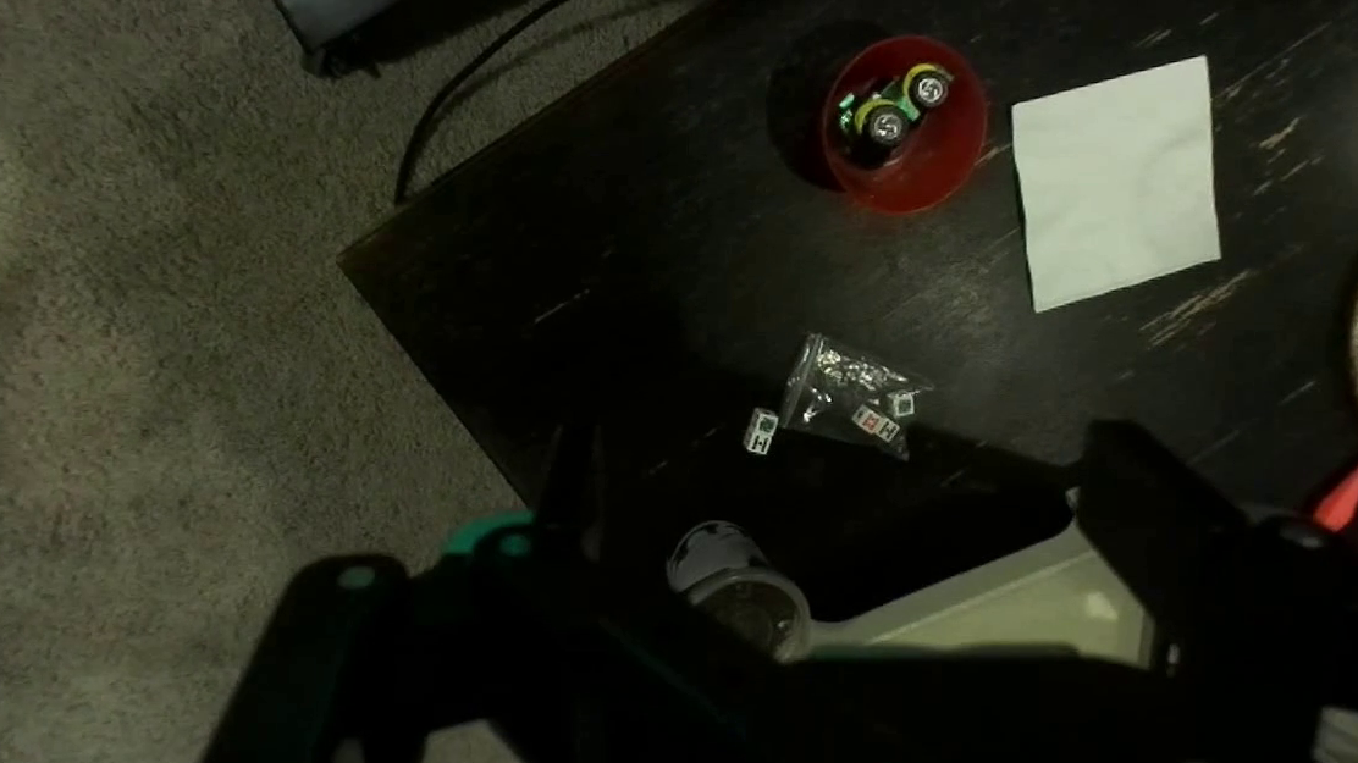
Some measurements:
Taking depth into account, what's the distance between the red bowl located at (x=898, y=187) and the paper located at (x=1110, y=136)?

0.175 m.

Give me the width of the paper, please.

0.158 m.

